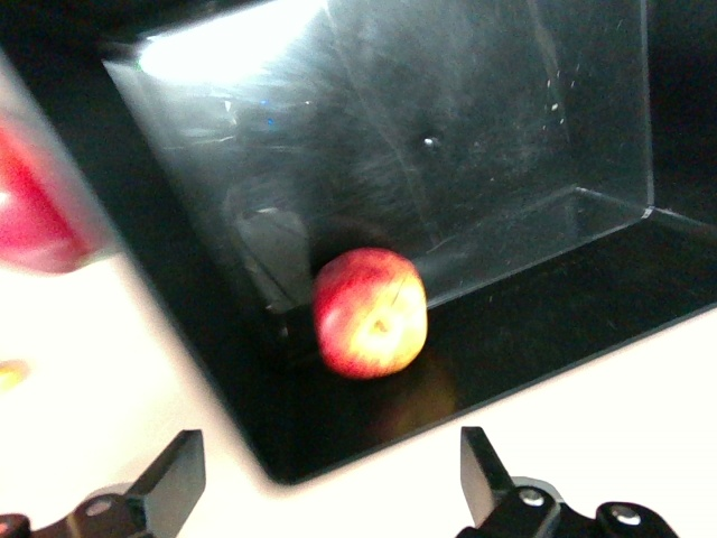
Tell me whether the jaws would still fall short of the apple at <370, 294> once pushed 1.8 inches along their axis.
yep

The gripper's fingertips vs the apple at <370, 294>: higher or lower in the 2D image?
lower

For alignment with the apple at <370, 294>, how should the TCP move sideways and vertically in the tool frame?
right 0.6 inches and up 1.7 inches

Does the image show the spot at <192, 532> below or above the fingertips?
below

